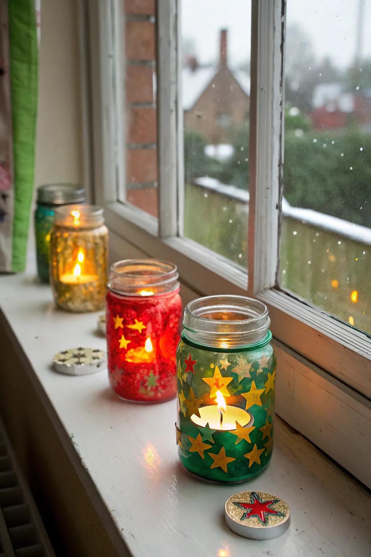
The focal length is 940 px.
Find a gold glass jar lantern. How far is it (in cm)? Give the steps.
Position in the image: (79, 258)
Edge pixels: (79, 205), (79, 310)
Size in pixels = 310 - 205 = 105 px
Physical size: about 11.5 cm
Distance = focal length * physical size / size in pixels = 940 * 11.5 / 105 = 103.0 cm
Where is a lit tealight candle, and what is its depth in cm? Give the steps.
Position in the image: (222, 416)
Edge pixels: (192, 415), (252, 417)
Size in pixels = sqrt((252 - 192)^2 + (417 - 415)^2) = 60 px
Physical size: about 4.5 cm
Distance = focal length * physical size / size in pixels = 940 * 4.5 / 60 = 70.5 cm
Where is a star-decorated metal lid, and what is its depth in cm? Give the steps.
Position in the image: (257, 515)
Edge pixels: (225, 510), (289, 520)
Size in pixels = sqrt((289 - 225)^2 + (520 - 510)^2) = 65 px
Physical size: about 4.5 cm
Distance = focal length * physical size / size in pixels = 940 * 4.5 / 65 = 65.1 cm
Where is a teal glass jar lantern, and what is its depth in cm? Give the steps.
Position in the image: (226, 389)
Edge pixels: (224, 481), (226, 296)
Size in pixels = sqrt((226 - 224)^2 + (481 - 296)^2) = 185 px
Physical size: about 13.7 cm
Distance = focal length * physical size / size in pixels = 940 * 13.7 / 185 = 69.6 cm
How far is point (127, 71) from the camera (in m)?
1.133
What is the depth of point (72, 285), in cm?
101.1
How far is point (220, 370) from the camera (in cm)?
68.9
